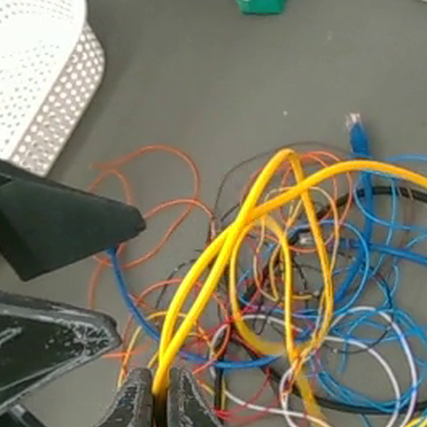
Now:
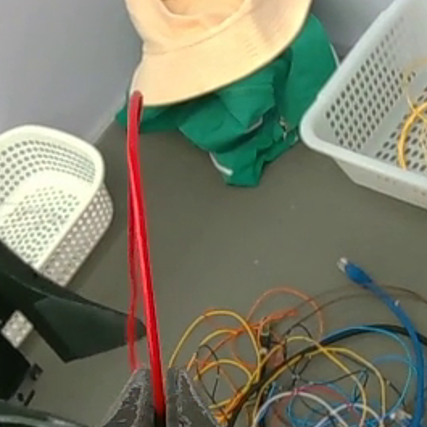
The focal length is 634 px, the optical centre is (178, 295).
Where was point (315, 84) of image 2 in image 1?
out of view
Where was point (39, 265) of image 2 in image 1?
[17, 137]
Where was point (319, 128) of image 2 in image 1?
out of view
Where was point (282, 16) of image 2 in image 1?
out of view
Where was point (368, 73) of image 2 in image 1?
out of view
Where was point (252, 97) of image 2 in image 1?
out of view
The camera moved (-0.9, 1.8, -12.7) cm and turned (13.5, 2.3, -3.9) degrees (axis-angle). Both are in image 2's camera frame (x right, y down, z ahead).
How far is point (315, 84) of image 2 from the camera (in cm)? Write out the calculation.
Match in image 1: out of view, so can't triangulate
Depth by eye ~ 76.9 cm
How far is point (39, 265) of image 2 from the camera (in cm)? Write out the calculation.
Match in image 1: (17, 137)
Lens distortion: small
Corrected for the turn = (17, 137) rotated by (-13.5, -2.3, 3.9) degrees = (1, 277)
Parallax in x = 1 - 39 = -38 px
Pixels from centre = 1 - 178 = -177 px
Depth = (focal length * move right - pixels from centre * move ahead) / parallax = (634 * (-0.9) - (-177) * (-12.7)) / (-38) = (-570.6 - 2247.9) / (-38) = -2818.5 / (-38) = 74.2 cm
